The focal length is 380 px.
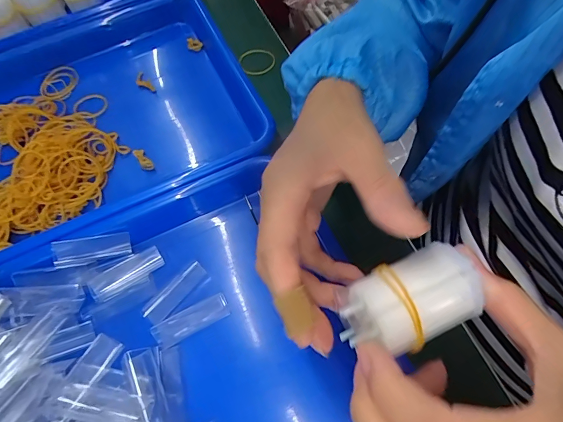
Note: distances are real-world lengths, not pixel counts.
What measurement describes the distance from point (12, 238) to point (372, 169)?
310mm

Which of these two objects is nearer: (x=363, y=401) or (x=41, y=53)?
(x=363, y=401)

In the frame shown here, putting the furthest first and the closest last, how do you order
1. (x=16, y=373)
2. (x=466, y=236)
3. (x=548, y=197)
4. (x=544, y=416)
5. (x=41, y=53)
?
(x=41, y=53) > (x=466, y=236) > (x=16, y=373) > (x=548, y=197) > (x=544, y=416)

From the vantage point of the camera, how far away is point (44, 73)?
413mm

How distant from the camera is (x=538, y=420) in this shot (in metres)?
0.135

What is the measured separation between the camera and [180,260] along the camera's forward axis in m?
0.302

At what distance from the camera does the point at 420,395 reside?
140 mm

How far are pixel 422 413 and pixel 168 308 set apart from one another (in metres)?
0.198

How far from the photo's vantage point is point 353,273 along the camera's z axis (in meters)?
0.233

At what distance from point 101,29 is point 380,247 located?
0.378m

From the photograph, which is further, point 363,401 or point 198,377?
point 198,377

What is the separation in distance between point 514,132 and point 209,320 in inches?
9.53

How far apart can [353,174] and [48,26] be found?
393 millimetres

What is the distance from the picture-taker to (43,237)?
0.296 metres

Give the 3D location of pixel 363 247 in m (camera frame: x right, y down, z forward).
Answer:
(0.056, 0.025, 0.263)

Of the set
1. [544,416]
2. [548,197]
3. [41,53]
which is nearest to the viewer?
[544,416]

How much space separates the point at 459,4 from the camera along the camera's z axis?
28.4 cm

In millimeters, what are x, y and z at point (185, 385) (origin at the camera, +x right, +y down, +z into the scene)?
(-65, 119, 260)

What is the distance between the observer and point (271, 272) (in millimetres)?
184

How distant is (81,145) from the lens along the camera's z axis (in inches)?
13.88

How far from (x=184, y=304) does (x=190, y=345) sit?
0.097 ft

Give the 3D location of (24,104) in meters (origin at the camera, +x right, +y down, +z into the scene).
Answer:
(-0.261, -0.109, 0.387)

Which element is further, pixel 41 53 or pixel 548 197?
pixel 41 53
